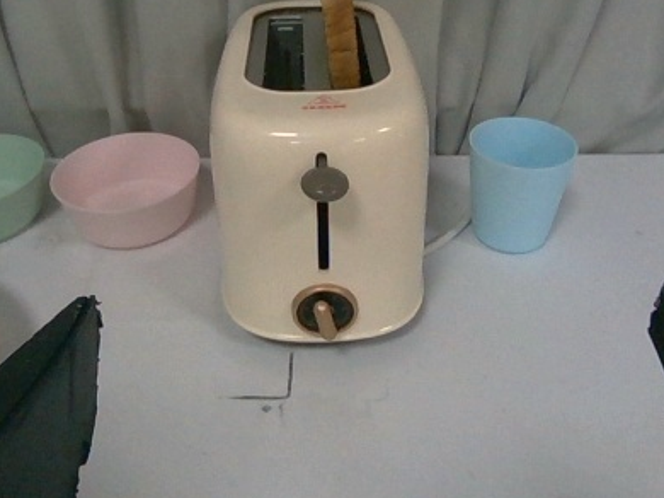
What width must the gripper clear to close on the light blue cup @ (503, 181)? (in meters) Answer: My estimate is 0.064 meters.
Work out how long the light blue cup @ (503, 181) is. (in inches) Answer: Roughly 4.0 inches at its longest.
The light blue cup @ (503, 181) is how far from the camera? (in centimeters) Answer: About 47.5 centimeters.
